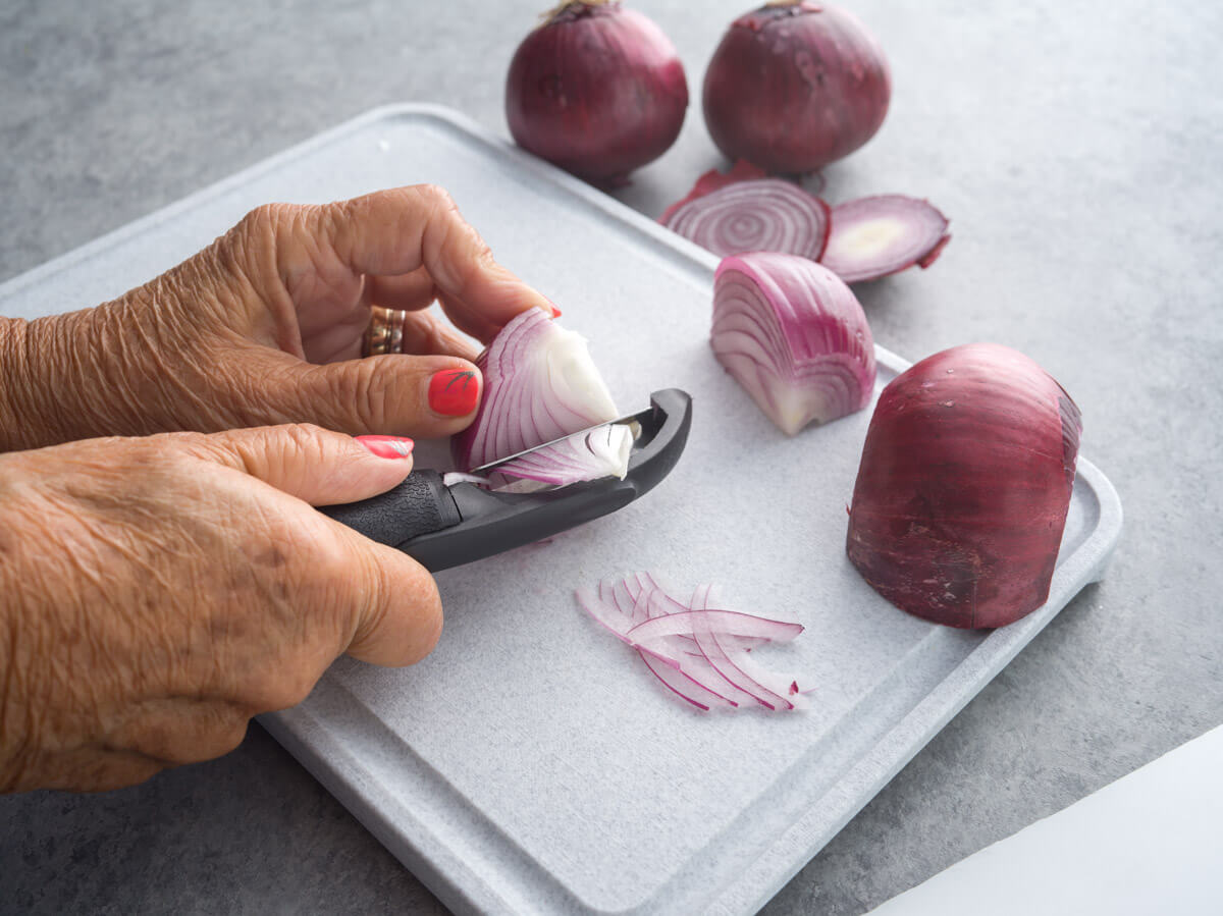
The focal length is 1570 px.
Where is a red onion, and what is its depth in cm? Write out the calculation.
Location: (965, 486)
Opposite edges: (936, 621), (995, 343)
Size in pixels = sqrt((995 - 936)**2 + (621 - 343)**2) = 284 px
Real size ~ 7.6 cm
Distance = focal length * real size / size in pixels = 1570 * 7.6 / 284 = 42.0 cm
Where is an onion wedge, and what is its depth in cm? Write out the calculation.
Location: (793, 337)
Opposite edges: (729, 257), (849, 411)
Size in pixels = sqrt((849 - 729)**2 + (411 - 257)**2) = 195 px
Real size ~ 6.0 cm
Distance = focal length * real size / size in pixels = 1570 * 6.0 / 195 = 48.3 cm
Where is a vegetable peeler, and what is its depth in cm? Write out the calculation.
Location: (518, 517)
Opposite edges: (371, 538), (686, 439)
Size in pixels = sqrt((686 - 371)**2 + (538 - 439)**2) = 330 px
Real size ~ 9.0 cm
Distance = focal length * real size / size in pixels = 1570 * 9.0 / 330 = 42.8 cm
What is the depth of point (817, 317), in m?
0.474
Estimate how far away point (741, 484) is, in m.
0.481
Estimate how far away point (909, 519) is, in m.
0.424
